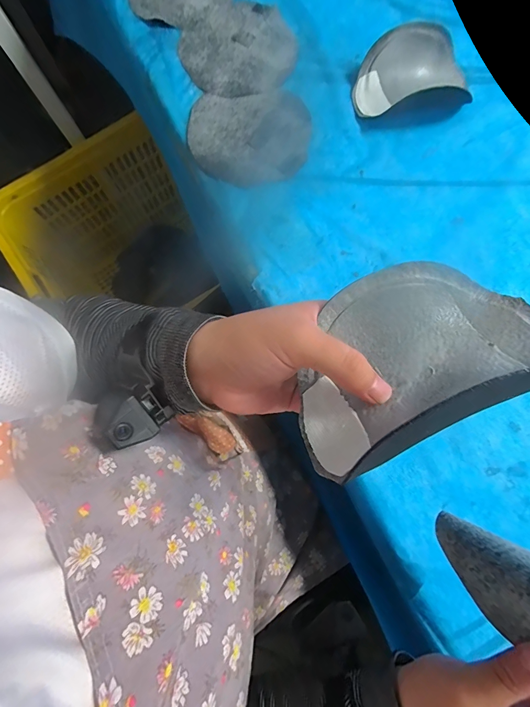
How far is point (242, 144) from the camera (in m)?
0.425
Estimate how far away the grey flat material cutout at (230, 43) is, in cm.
45.5
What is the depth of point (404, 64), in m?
0.407
